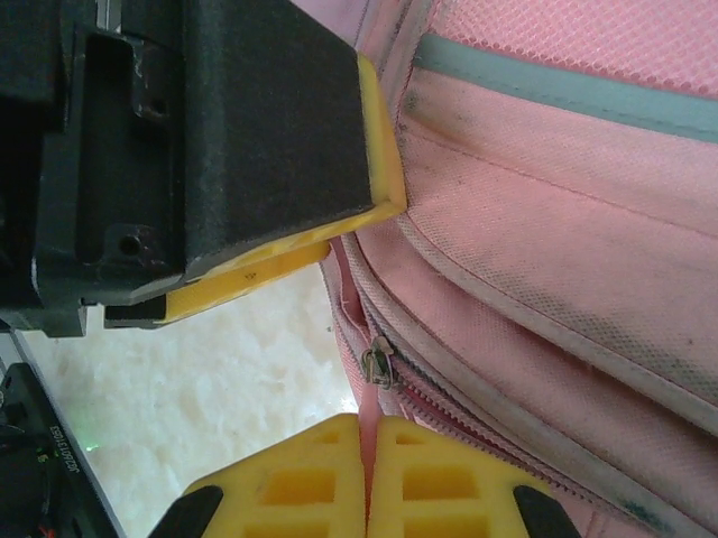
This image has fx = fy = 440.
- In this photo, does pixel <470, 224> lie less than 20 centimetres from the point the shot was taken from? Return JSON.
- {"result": true}
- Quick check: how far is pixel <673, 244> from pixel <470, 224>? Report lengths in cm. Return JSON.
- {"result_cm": 4.5}
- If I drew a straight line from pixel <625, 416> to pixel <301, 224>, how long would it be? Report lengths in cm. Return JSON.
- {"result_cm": 8.7}
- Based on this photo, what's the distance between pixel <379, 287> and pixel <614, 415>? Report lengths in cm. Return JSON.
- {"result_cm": 6.7}
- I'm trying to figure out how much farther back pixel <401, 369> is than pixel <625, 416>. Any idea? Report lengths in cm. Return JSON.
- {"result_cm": 2.2}
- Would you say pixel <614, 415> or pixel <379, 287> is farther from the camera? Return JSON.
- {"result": "pixel <379, 287>"}
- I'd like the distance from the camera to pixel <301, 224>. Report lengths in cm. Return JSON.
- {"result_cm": 8.1}
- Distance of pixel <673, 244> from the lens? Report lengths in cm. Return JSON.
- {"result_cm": 9.8}
